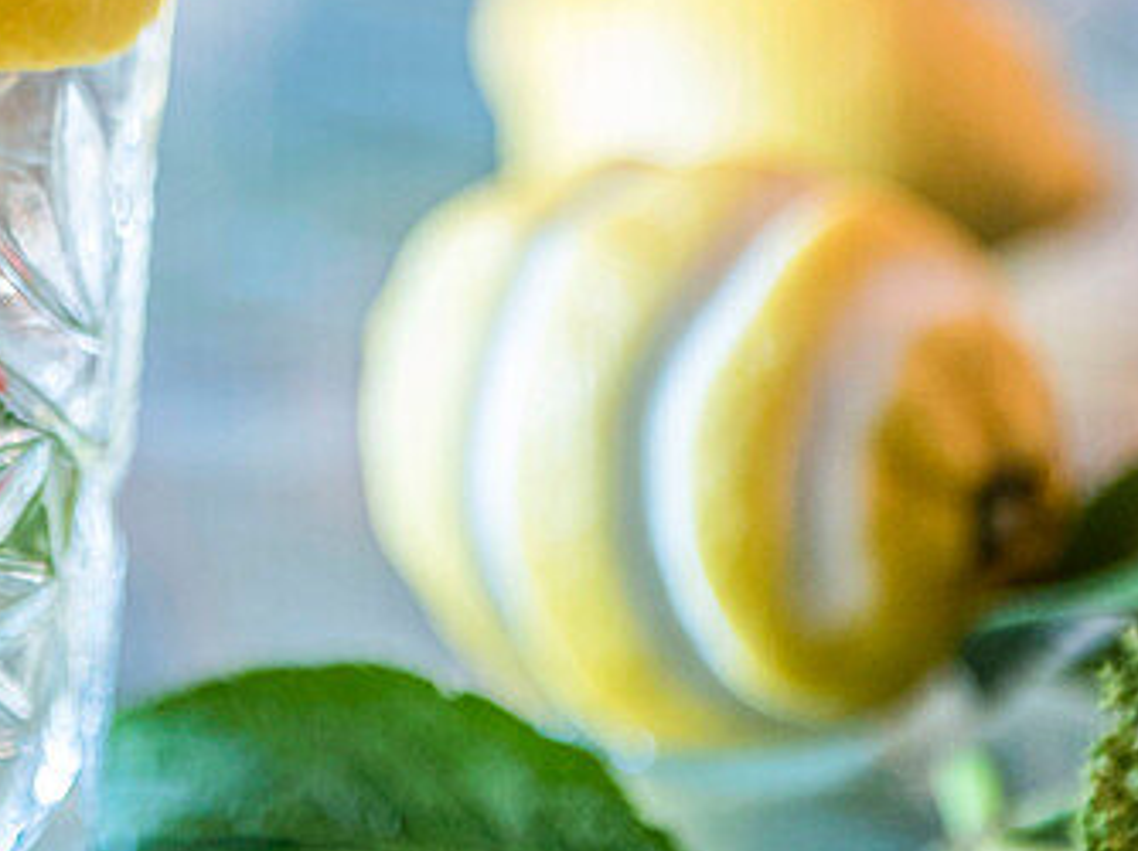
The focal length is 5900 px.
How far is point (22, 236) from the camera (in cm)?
52.0
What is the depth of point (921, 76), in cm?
74.3
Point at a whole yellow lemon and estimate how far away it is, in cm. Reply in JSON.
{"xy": [781, 56], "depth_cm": 74.1}
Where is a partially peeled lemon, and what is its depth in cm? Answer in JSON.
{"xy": [706, 440], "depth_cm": 58.3}
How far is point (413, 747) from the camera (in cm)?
54.0
